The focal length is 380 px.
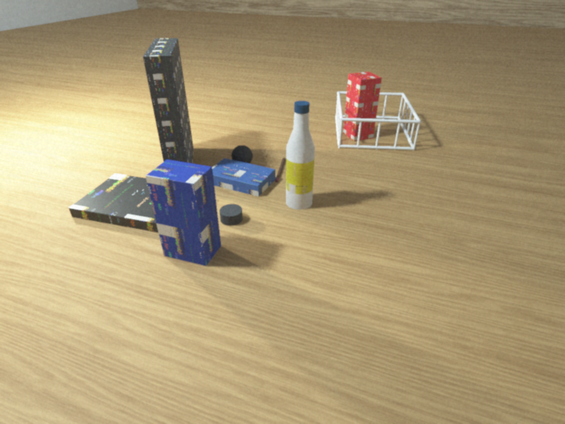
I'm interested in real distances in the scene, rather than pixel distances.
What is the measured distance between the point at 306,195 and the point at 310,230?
8.7 cm

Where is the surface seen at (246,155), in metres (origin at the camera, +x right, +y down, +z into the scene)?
(-0.093, -0.146, 0.984)

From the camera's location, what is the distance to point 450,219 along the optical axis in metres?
0.813

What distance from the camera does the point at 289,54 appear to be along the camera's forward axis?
2200mm

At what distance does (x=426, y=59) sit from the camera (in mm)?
2079

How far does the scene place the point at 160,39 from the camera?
0.927 meters

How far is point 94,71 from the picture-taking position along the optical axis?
6.145 ft

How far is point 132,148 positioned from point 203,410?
84.7 centimetres

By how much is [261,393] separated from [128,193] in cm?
55.8

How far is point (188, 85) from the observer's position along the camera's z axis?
1.666 metres

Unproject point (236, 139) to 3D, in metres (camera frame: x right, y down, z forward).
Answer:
(-0.143, -0.224, 1.169)

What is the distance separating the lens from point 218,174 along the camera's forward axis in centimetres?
91.5

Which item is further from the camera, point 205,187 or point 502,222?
point 502,222

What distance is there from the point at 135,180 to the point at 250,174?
0.276 meters

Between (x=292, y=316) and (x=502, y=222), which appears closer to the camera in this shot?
(x=292, y=316)

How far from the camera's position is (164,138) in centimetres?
87.8

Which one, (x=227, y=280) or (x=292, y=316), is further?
(x=227, y=280)
